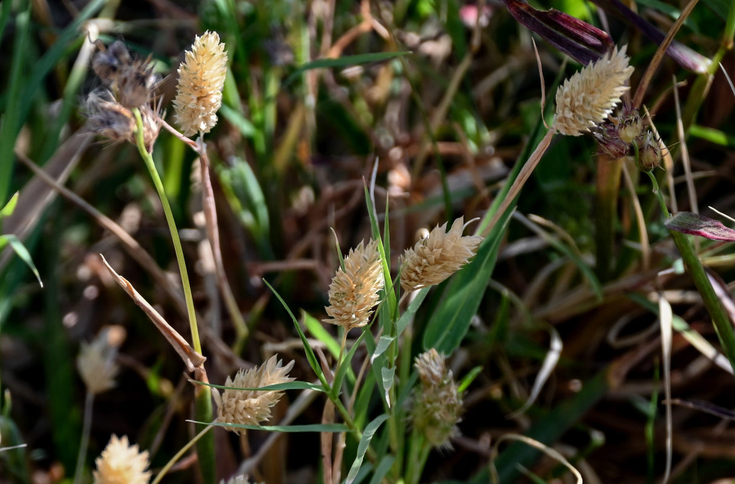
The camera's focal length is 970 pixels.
> Along its longest axis, how long is the sunlit grass leaf near column 281, row 427? Tell me briefly.
Estimated 0.039m.
> So how far away from us is the slender grass stem near column 170, row 227 in this picture? Tell me briefly.
The depth is 0.218m.
